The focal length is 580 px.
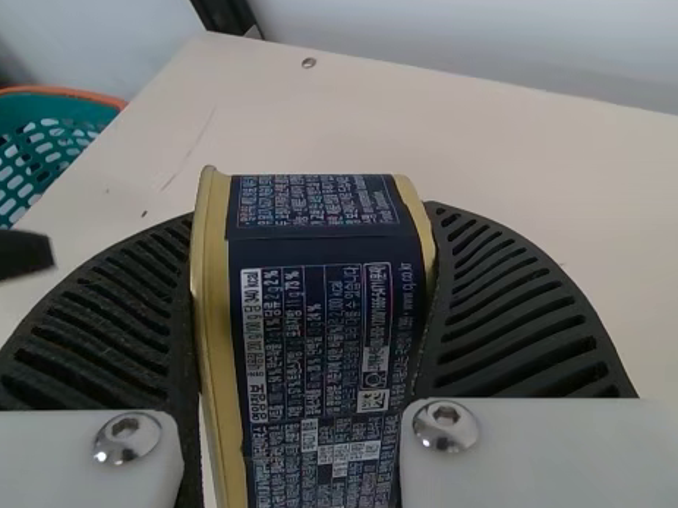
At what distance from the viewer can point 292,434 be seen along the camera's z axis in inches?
4.51

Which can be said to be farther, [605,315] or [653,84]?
[653,84]

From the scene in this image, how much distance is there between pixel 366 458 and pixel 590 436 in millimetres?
68

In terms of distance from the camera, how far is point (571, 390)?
0.078 meters

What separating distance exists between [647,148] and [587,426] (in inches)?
15.11

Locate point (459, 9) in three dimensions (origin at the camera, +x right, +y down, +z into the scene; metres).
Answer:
(0.102, -0.207, 0.472)

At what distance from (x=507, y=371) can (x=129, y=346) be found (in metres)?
0.053

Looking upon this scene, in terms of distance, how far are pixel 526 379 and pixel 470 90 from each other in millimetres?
429

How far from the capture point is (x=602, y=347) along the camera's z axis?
3.25 inches

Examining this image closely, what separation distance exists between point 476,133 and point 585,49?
4.32 inches

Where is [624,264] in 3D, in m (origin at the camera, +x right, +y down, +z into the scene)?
(0.175, 0.006, 0.346)

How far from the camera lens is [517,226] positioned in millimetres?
384

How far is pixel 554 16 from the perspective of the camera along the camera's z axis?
16.88 inches

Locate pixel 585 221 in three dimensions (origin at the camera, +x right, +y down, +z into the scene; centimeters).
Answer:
(16.1, -2.1, 37.0)

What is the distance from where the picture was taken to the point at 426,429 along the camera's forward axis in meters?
0.062

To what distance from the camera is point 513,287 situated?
0.096m

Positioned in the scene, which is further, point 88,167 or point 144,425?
point 88,167

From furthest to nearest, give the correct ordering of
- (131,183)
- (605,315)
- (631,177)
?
(131,183), (631,177), (605,315)

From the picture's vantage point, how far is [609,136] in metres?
0.400

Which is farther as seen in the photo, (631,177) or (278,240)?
(631,177)

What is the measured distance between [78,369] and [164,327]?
1.4 cm

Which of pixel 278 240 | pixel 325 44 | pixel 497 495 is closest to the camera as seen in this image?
pixel 497 495

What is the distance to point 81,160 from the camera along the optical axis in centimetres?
56.6
